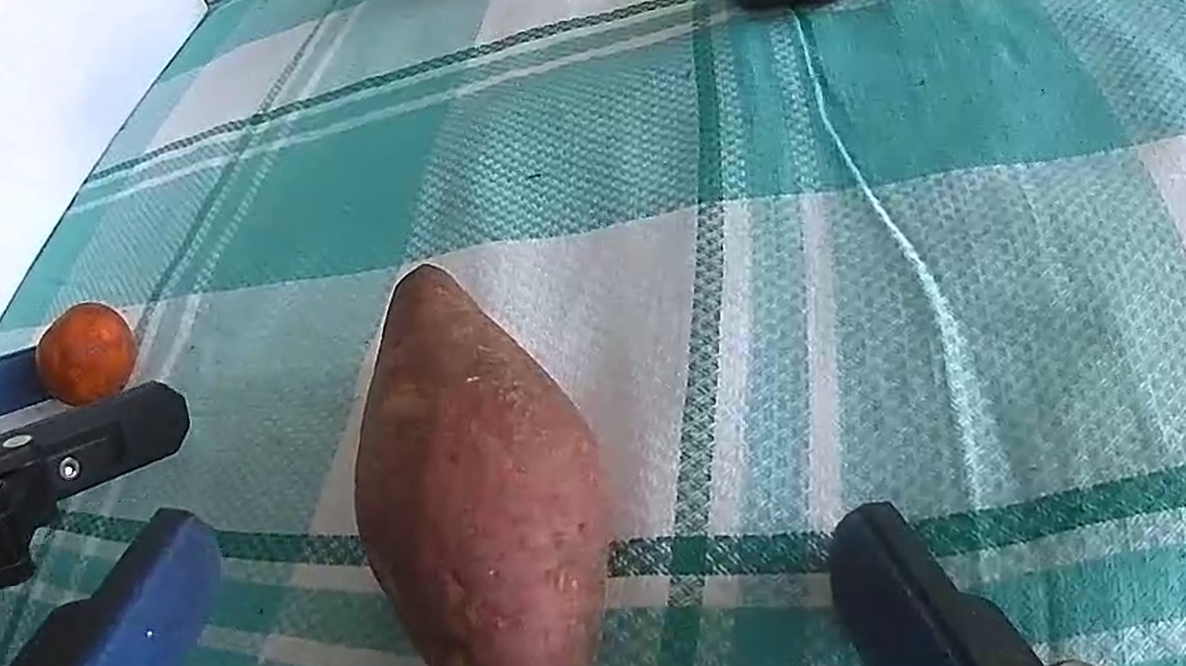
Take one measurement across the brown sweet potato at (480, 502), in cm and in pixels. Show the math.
True span ≈ 3.8 cm
Opposite edges: (356, 489), (610, 516)
Apparent span = sqrt((610 - 356)^2 + (516 - 489)^2) = 255 px
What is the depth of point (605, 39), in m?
0.24
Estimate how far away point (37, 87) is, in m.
0.33
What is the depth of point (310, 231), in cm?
23.5
